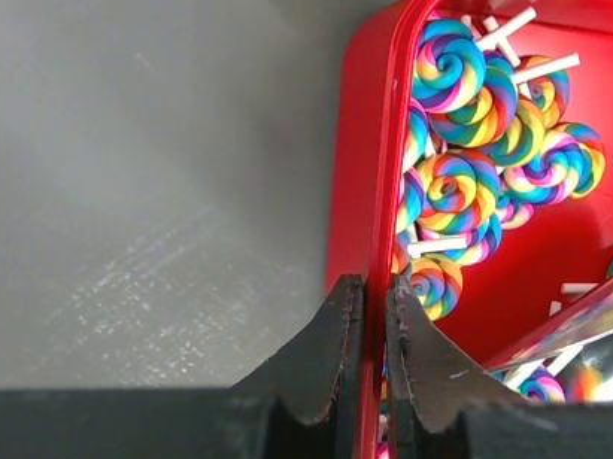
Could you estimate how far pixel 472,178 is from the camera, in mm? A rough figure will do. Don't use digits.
one hundred seventy-three millimetres
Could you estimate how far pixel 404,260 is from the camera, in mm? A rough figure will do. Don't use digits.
one hundred seventy-six millimetres
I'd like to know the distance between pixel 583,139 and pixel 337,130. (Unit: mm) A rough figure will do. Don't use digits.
eighty-two millimetres
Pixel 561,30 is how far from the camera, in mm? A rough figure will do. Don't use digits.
one hundred eighty millimetres
